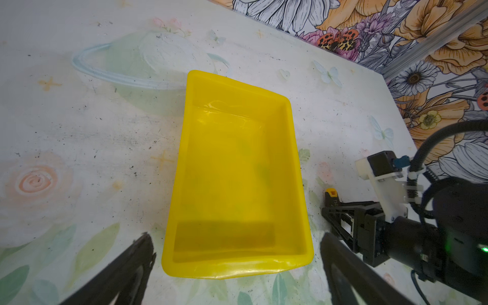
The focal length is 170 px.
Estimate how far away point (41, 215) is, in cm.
19.2
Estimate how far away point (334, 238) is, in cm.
8.7
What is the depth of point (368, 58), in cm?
66.1
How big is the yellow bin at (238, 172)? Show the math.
Physical size: about 25.2 cm
Opposite edges: (234, 277), (261, 88)
Size in pixels = sqrt((261 - 234)^2 + (277 - 88)^2) = 191 px
